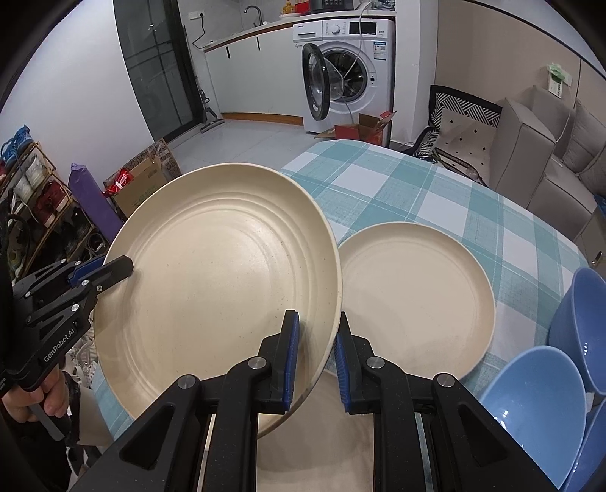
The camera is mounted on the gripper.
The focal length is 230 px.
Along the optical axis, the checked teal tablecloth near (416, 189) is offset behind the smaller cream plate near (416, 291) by 0.107 metres.
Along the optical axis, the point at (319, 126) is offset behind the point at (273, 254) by 1.222 metres.
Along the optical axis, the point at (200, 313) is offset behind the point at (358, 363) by 0.062 metres.
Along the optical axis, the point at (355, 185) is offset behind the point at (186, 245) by 0.206 metres.
